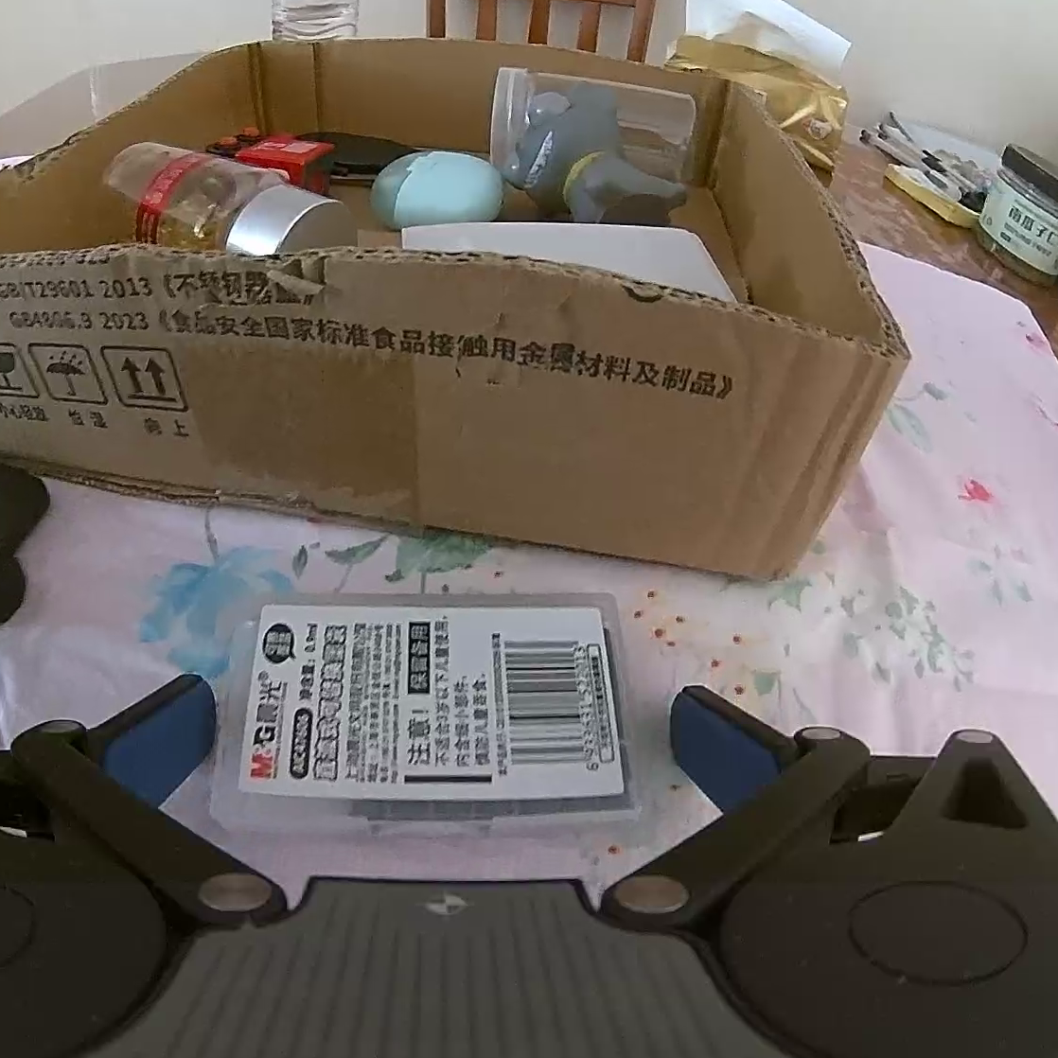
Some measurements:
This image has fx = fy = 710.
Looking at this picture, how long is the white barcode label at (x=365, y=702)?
About 7.7 centimeters.
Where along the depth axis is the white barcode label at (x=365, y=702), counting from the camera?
That's 14.1 centimeters.
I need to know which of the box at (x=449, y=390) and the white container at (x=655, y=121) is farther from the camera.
The white container lies farther out.
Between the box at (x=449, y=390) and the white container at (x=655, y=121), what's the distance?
Roughly 21.4 centimeters in a straight line.
